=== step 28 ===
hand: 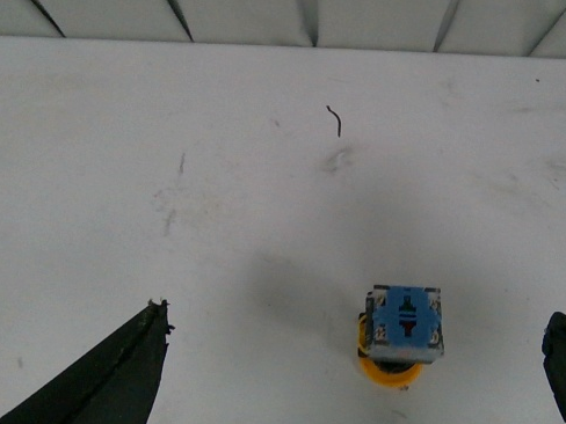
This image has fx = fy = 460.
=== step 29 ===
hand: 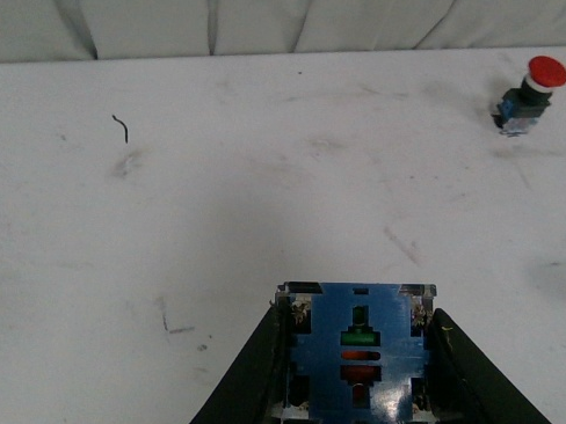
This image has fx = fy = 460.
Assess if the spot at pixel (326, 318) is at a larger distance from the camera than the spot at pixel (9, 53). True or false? False
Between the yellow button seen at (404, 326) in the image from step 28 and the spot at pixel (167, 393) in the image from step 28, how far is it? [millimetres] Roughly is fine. They're about 147 mm apart.
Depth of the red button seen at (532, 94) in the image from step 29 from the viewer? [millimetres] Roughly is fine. Depth: 418 mm.
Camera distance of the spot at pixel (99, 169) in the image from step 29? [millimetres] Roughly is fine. Maybe 390 mm.
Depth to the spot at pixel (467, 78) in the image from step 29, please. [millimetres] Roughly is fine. I'd estimate 498 mm.
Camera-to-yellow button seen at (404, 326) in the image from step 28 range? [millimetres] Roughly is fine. Maybe 208 mm.
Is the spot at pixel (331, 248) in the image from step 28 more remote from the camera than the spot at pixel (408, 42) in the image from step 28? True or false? False
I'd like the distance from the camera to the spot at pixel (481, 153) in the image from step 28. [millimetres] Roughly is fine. Somewhere near 349 mm.
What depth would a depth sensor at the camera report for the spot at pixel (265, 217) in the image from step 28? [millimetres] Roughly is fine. 331 mm.
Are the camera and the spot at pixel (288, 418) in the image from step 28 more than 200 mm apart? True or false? True
